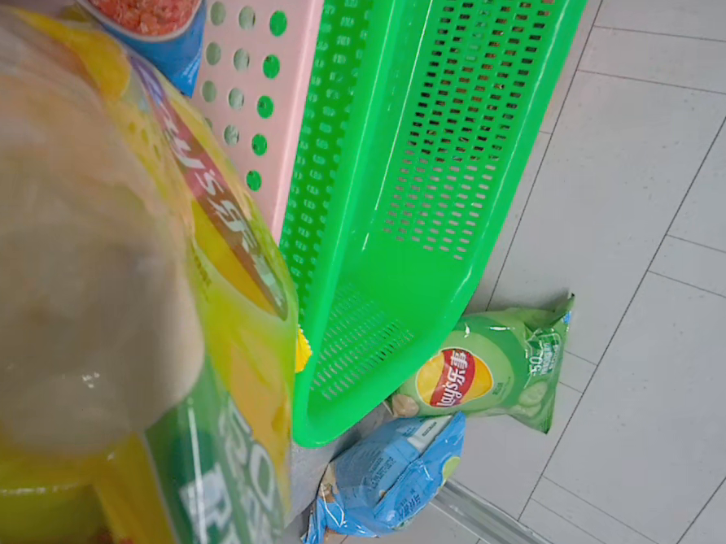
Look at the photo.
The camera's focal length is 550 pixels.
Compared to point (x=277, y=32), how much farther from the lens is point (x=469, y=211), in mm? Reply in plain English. Roughly 288 mm farther from the camera.
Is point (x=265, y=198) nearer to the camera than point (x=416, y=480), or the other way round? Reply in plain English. I'd say point (x=265, y=198).
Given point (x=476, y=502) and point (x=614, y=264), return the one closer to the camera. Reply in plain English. Point (x=614, y=264), I think.
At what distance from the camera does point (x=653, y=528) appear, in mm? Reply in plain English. The camera is 743 mm from point (x=653, y=528).
